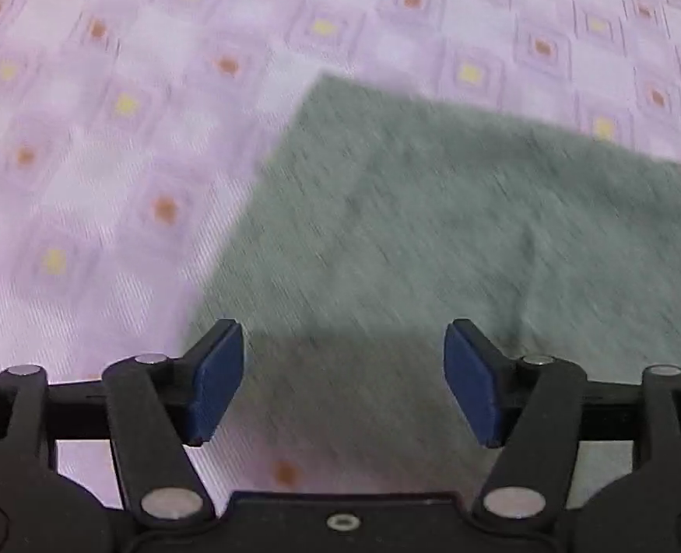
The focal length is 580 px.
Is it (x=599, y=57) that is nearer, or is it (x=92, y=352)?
(x=92, y=352)

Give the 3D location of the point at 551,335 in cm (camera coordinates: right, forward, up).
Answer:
(7.6, 20.0, -2.3)

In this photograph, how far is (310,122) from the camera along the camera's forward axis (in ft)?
0.729

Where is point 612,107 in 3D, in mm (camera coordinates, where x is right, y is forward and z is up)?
(138, 260, 82)

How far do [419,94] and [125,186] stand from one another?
133 mm

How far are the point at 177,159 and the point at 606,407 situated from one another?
0.614 feet

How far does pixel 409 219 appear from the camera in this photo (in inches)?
8.26

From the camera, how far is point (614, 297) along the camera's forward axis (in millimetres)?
210

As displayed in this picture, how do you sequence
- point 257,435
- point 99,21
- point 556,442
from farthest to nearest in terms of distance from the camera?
1. point 99,21
2. point 257,435
3. point 556,442

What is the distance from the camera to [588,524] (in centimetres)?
5.8

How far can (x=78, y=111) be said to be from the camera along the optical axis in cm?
22.9

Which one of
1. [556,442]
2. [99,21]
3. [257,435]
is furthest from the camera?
[99,21]

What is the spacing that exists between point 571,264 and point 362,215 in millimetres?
84

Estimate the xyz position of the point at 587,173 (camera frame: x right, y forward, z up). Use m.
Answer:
(0.105, 0.228, 0.042)

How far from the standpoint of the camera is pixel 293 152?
21.6 centimetres

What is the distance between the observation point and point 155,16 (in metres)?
0.251

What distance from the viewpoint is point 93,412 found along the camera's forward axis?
0.309 ft

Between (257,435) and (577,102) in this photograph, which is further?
(577,102)

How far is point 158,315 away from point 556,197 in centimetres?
16.2

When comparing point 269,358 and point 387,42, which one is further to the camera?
point 387,42

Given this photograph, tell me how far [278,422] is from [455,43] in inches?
7.67

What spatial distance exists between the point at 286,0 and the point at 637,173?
0.187 m

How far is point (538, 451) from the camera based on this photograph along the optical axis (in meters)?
0.074
